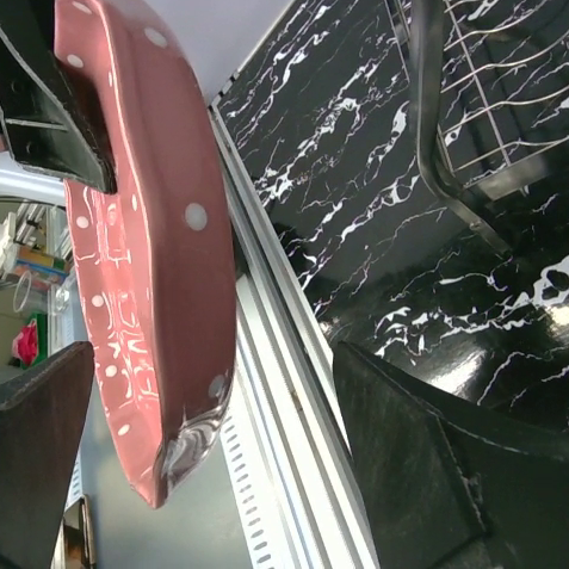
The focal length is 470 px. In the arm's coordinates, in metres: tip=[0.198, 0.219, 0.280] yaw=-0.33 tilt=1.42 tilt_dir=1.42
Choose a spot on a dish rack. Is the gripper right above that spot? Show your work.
Dish rack: at (501, 67)
Spot straight below the gripper: (516, 436)
Offset right in the picture: about 0.071 m (as if seen from straight overhead; perspective puts the point's pixel left of the landing spot)
Offset up in the picture: about 0.291 m
Picture right, in the arm's axes = (cos(yaw), sin(yaw)) = (cos(-0.33), sin(-0.33)) = (0.946, -0.324)
Picture up, in the arm's axes = (-sin(yaw), cos(yaw)) = (0.324, 0.946)
Move = offset right * picture right + offset up * picture up = 0.071 * (0.946, -0.324) + 0.291 * (0.324, 0.946) = (0.161, 0.252) m
New position = tip + move = (0.198, 0.219) + (0.161, 0.252) = (0.359, 0.471) m
Distance to move = sqrt(0.161^2 + 0.252^2) = 0.299 m
Lined up (within 0.02 m)? 0.299 >= 0.02, so no
